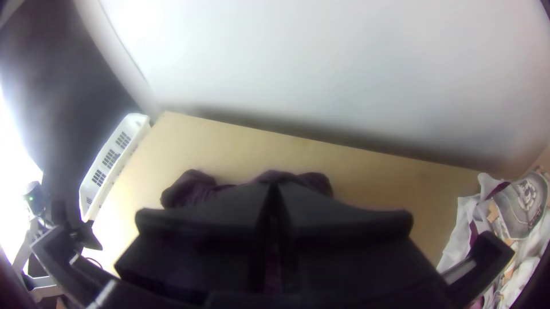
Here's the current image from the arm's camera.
point <188, 158> distance from point <118, 55> (cm): 98
distance camera to point <301, 109> (cm): 56
depth to point <336, 91> (cm): 46
point <118, 55> depth (from camera) (cm): 86
depth of point <188, 158> (cm): 52
point <238, 38> depth value (cm): 46
range to point <269, 82> (cm): 54
viewer distance to point <443, 157> (cm): 42
